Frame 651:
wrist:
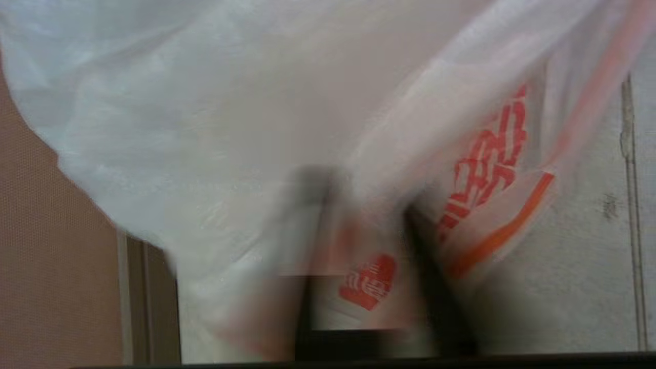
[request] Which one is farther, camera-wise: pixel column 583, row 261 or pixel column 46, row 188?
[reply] pixel column 46, row 188
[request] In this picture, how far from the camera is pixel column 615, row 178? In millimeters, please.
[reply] 127 millimetres
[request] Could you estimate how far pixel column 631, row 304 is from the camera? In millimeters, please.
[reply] 127 millimetres
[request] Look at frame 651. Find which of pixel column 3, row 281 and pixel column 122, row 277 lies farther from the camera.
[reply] pixel column 122, row 277
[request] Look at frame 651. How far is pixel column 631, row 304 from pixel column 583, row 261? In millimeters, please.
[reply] 21 millimetres
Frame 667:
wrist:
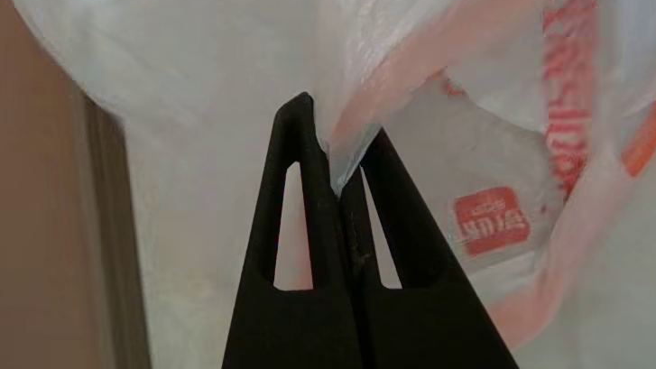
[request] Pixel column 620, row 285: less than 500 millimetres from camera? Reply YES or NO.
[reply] YES
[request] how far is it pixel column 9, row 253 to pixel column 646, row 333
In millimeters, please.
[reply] 380 millimetres
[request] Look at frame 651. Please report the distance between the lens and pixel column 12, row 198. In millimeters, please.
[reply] 215 millimetres
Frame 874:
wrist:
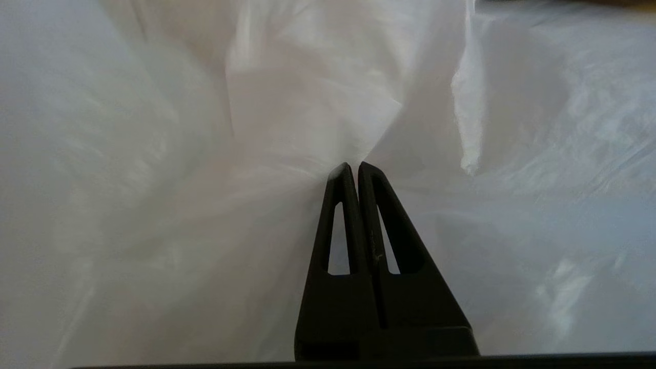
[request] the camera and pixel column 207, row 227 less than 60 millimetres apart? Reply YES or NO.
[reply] NO
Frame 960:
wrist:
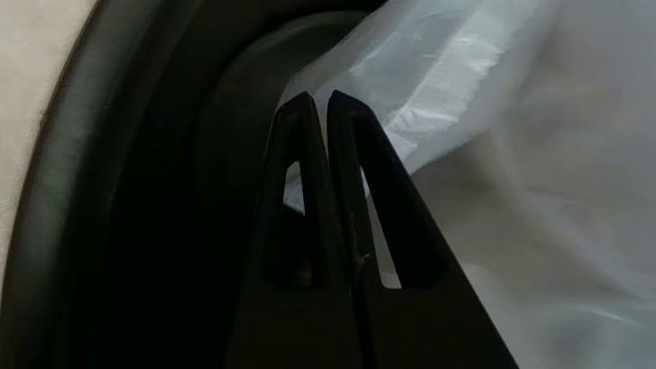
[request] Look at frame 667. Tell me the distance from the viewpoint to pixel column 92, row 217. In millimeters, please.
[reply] 430 millimetres
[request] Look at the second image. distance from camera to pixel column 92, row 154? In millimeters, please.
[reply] 430 millimetres
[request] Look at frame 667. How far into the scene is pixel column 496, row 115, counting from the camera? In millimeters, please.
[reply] 336 millimetres
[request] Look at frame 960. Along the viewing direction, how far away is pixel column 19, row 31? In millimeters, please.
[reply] 317 millimetres
